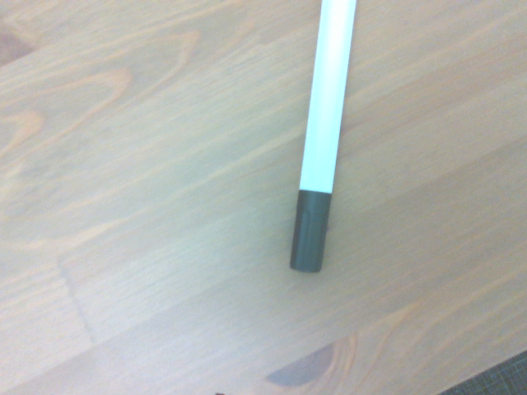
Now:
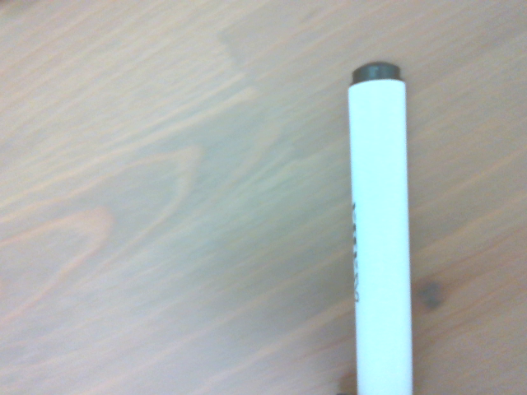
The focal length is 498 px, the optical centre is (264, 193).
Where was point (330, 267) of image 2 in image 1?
[272, 116]
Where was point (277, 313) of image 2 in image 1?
[237, 145]
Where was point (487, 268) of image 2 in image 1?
[367, 119]
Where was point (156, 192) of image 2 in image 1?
[160, 62]
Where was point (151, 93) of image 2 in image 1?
out of view
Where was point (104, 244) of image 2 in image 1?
[123, 95]
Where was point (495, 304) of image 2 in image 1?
[371, 141]
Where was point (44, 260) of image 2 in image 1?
[81, 104]
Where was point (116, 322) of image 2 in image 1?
[128, 147]
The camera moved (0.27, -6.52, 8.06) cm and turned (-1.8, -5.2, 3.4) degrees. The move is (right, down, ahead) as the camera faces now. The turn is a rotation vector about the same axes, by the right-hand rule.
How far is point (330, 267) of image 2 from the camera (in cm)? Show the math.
Same point in image 1: (272, 116)
Lens distortion: small
With the camera's turn undone = (272, 116) rotated by (1.8, 5.2, -3.4) degrees = (312, 98)
Parallax in y = 98 − 267 = -169 px
Pixels from centre = 98 − 193 = -95 px
Depth = (focal length × move down − pixels from centre × move ahead) ÷ parallax = (498 × (-6.52) − (-95) × 8.06) ÷ (-169) = (-3246.96 − (-765.7)) ÷ (-169) = -2481.26 ÷ (-169) = 14.7 cm
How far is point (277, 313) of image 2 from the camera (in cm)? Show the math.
Same point in image 1: (237, 145)
Lens distortion: small
With the camera's turn undone = (237, 145) rotated by (1.8, 5.2, -3.4) degrees = (279, 130)
Parallax in y = 130 − 313 = -183 px
Pixels from centre = 130 − 193 = -63 px
Depth = (focal length × move down − pixels from centre × move ahead) ÷ parallax = (498 × (-6.52) − (-63) × 8.06) ÷ (-183) = (-3246.96 − (-507.78)) ÷ (-183) = -2739.18 ÷ (-183) = 15.0 cm
